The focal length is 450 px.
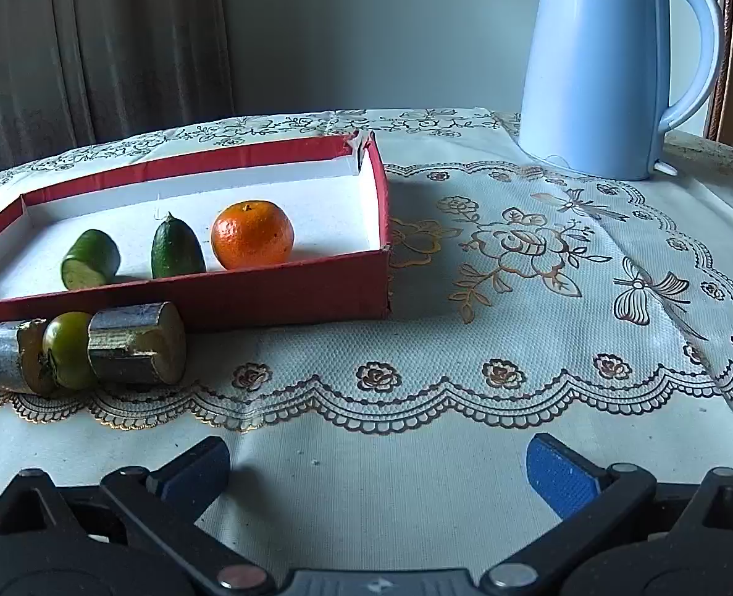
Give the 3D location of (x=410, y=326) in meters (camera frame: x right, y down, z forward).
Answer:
(0.020, 0.013, 0.212)

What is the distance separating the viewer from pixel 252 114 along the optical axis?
124.2 centimetres

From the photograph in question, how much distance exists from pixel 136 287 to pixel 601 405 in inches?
7.93

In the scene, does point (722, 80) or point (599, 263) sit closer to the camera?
point (599, 263)

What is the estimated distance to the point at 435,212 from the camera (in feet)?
1.024

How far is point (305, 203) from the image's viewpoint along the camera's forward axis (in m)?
0.320

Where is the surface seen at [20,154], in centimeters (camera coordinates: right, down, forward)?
(-66.9, -29.0, 67.8)

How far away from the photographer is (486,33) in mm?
875

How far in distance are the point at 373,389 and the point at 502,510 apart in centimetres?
7.0

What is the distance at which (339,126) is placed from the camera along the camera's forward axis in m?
0.511

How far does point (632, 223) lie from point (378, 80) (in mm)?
906

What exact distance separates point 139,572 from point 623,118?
17.87 inches

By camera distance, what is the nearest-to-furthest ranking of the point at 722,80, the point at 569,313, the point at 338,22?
the point at 569,313 → the point at 722,80 → the point at 338,22

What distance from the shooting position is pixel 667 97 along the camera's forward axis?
34.6 cm

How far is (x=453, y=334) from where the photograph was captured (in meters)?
0.208

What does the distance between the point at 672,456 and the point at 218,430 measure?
0.175m

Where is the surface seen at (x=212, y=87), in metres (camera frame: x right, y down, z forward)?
(-0.446, -0.614, 1.191)

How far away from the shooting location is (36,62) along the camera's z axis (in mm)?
657

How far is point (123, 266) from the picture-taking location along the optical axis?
0.265 m

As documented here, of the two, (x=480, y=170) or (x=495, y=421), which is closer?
(x=495, y=421)

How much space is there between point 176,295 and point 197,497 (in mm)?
107

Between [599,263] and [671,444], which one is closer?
[671,444]

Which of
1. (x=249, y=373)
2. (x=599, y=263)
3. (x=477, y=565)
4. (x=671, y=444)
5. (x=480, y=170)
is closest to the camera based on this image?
(x=477, y=565)
